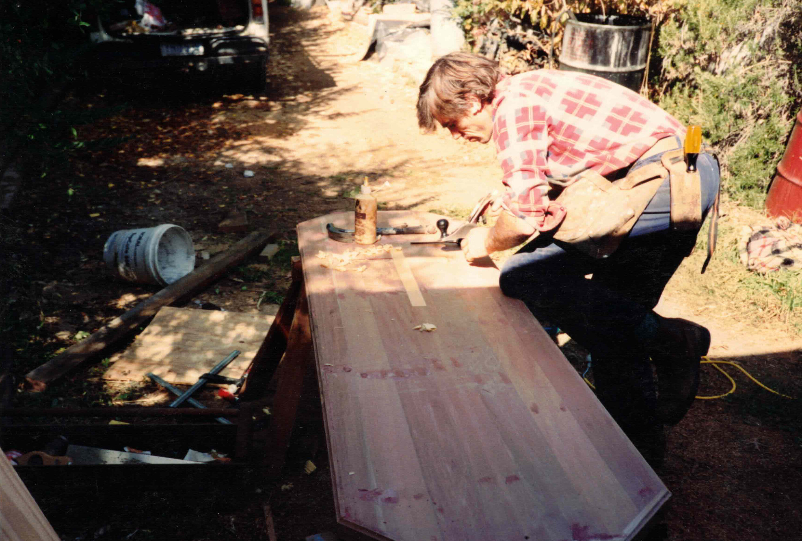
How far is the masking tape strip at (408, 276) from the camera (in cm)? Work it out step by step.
Edges: (394, 247), (419, 306)
Actual size: about 28.0 cm
Size in the image = sqrt((419 - 394)^2 + (306 - 247)^2) = 64 px
Focal length: about 590 px
Distance = focal length * actual size / size in the image = 590 * 28.0 / 64 = 258.1 cm
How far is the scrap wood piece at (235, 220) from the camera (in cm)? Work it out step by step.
Edges: (218, 224), (248, 224)
Actual size: about 26.6 cm
Size in the image = 248 - 218 = 30 px
Distance = focal length * actual size / size in the image = 590 * 26.6 / 30 = 523.1 cm
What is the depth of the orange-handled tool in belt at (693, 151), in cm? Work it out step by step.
Edges: (696, 125), (688, 171)
Actual size: about 18.0 cm
Size in the image = sqrt((696 - 688)^2 + (171 - 125)^2) = 47 px
Distance = focal length * actual size / size in the image = 590 * 18.0 / 47 = 226.0 cm
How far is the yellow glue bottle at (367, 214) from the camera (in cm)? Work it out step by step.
Edges: (366, 177), (365, 244)
Actual size: about 32.3 cm
Size in the image = sqrt((366 - 365)^2 + (244 - 177)^2) = 67 px
Distance = focal length * actual size / size in the image = 590 * 32.3 / 67 = 284.4 cm
